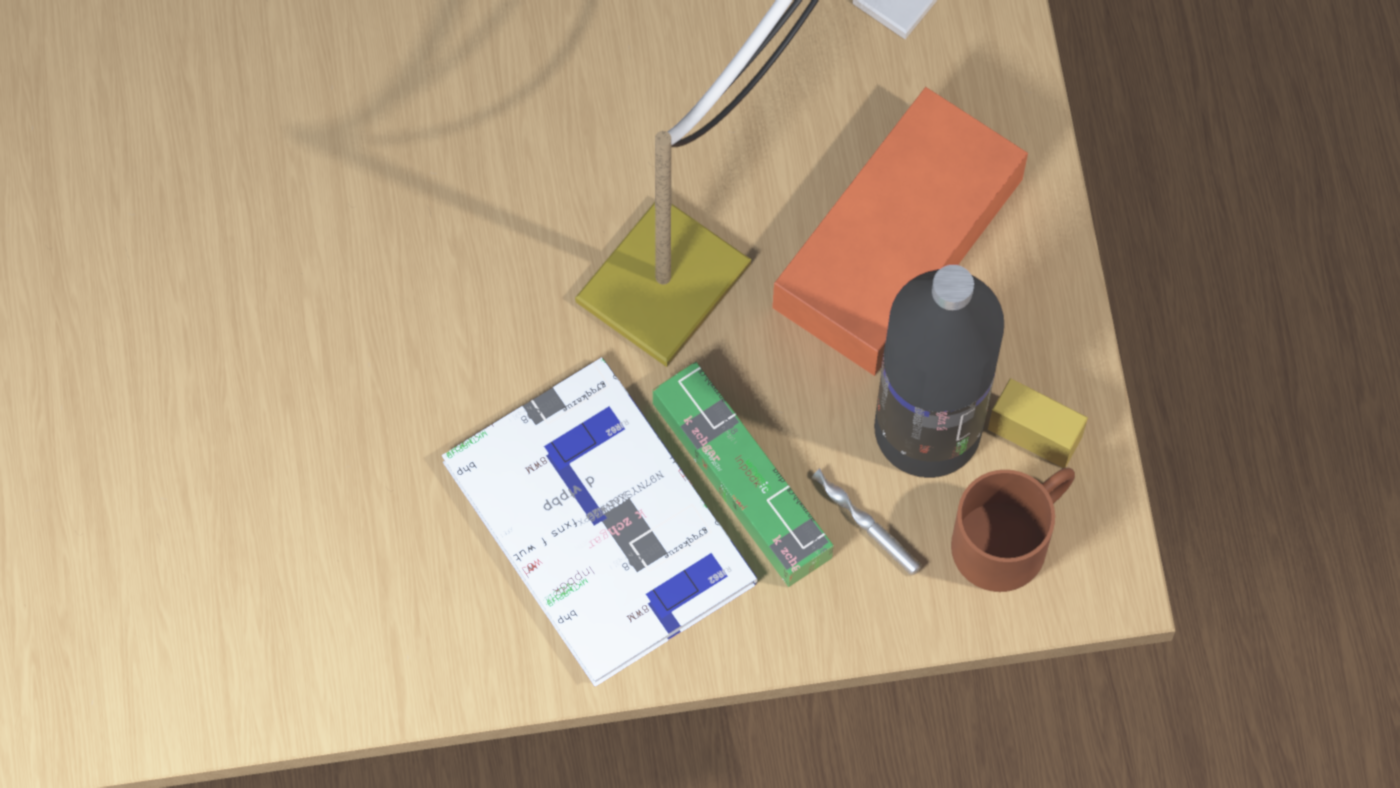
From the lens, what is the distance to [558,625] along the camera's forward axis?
3.213 m

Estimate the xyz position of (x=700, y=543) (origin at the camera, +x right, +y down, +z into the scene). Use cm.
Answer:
(0.0, 12.0, 323.7)

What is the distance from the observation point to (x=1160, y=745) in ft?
13.085

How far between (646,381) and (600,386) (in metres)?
0.042

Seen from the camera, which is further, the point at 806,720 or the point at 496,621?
the point at 806,720

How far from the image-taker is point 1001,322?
3.069 meters

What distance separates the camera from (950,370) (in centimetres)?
305.5

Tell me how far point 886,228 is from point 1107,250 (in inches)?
36.24

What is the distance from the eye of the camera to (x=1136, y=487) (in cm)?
327.5

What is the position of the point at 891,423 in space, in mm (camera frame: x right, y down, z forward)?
(152, 23, 3204)

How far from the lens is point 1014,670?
4.014 m

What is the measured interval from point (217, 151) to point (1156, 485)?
45.49 inches

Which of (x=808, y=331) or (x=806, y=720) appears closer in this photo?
(x=808, y=331)

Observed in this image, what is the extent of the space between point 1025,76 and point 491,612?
0.646 meters

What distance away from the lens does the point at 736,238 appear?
3.349 meters

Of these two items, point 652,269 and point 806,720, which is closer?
point 652,269

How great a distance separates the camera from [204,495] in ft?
10.717

